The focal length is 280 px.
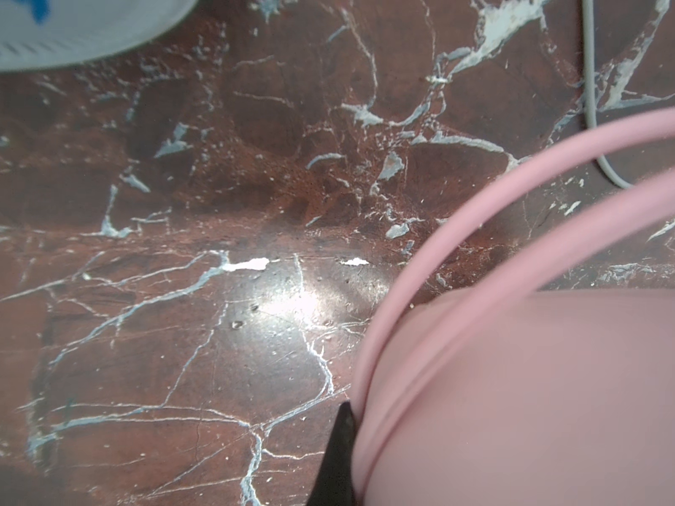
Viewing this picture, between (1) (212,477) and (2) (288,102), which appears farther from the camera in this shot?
(1) (212,477)

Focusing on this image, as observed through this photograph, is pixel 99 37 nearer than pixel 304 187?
Yes

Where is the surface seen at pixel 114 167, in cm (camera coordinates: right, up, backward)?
(-8.6, 3.1, -11.9)

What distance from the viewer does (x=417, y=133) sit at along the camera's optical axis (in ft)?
0.442

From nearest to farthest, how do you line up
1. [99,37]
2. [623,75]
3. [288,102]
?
[99,37], [288,102], [623,75]

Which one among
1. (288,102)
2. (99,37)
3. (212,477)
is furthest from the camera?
(212,477)

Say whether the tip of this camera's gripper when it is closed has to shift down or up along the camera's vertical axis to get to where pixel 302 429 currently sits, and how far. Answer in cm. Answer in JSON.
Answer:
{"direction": "down", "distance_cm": 5.8}

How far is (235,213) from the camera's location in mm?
133

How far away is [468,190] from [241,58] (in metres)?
0.121

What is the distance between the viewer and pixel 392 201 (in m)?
0.145

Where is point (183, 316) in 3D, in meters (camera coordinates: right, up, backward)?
(-0.075, -0.029, -0.146)

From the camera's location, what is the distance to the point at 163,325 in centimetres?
14.6

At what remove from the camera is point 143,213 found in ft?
0.416

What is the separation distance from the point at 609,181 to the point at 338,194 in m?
0.176

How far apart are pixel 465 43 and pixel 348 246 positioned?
10.3 centimetres

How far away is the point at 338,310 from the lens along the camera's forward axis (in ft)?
0.531

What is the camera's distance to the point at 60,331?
13.8 cm

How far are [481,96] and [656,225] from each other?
0.180m

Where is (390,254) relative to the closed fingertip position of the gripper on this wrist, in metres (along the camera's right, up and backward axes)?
(0.022, 0.050, -0.062)

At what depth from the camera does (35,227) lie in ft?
0.399

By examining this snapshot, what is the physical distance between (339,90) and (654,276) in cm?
28.1

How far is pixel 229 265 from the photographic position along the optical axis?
0.141 m

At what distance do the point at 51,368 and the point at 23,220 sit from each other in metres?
0.067

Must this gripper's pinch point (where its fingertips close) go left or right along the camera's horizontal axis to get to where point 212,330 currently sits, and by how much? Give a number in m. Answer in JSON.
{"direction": "left", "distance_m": 0.071}

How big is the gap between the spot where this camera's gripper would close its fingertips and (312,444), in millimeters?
127

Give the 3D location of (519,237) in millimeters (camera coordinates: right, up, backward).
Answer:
(114, 9, -168)

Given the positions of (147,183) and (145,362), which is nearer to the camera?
(147,183)
